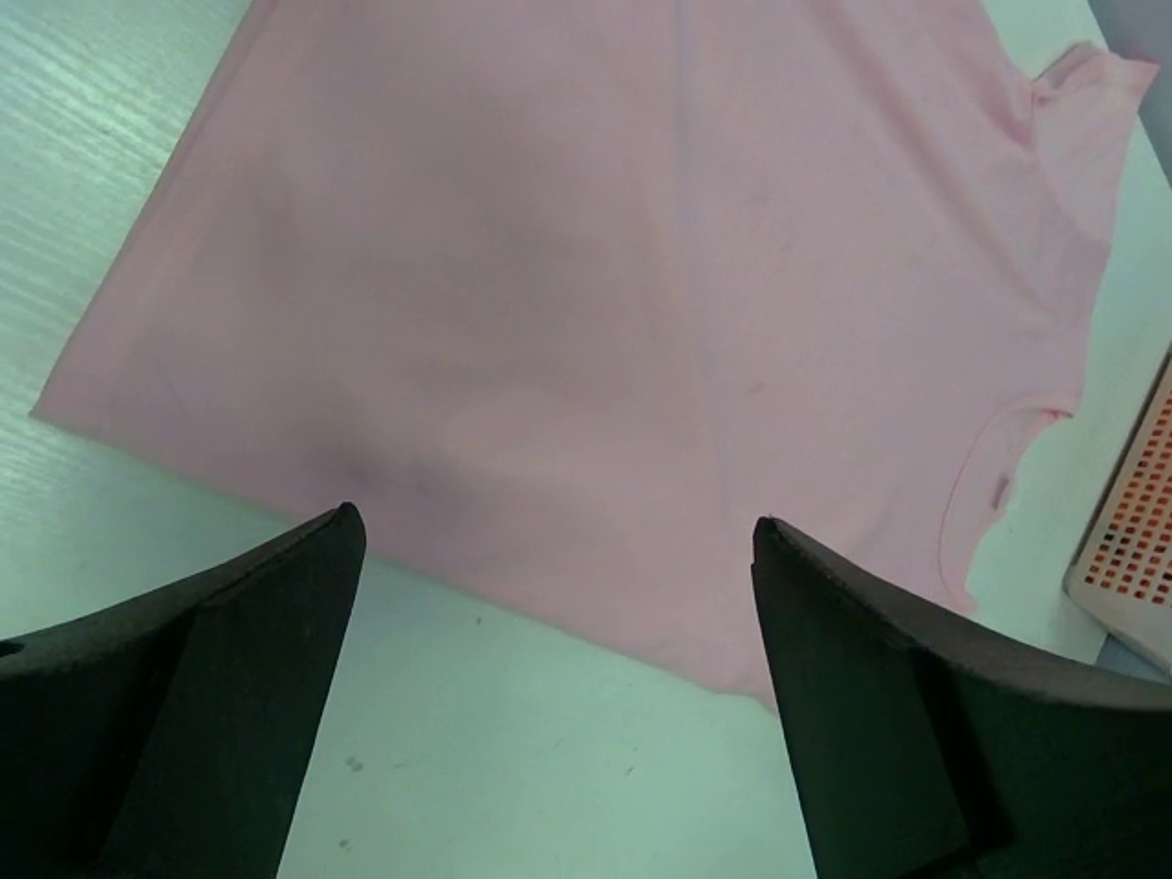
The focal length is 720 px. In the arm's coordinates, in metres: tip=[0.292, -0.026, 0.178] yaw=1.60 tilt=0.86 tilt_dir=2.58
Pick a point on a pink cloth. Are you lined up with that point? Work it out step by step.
Pink cloth: pixel (575, 288)
Going straight down, the gripper lands at: (347, 416)
Offset right in the image ≈ 0.105 m
Offset up in the image ≈ 0.051 m
Image right, in the arm's axes = (cos(yaw), sin(yaw)) = (cos(1.60), sin(1.60)) = (-0.029, 1.000)
Image up, in the arm's axes = (-sin(yaw), cos(yaw)) = (-1.000, -0.029)
Move = offset right * image right + offset up * image up = 0.105 * (-0.029, 1.000) + 0.051 * (-1.000, -0.029) = (-0.054, 0.104) m
Target = tip + move = (0.292, -0.026) + (-0.054, 0.104) = (0.238, 0.078) m
Distance to move = sqrt((-0.054)^2 + 0.104^2) = 0.117 m
Lined up (within 0.02 m)? 0.117 >= 0.02, so no
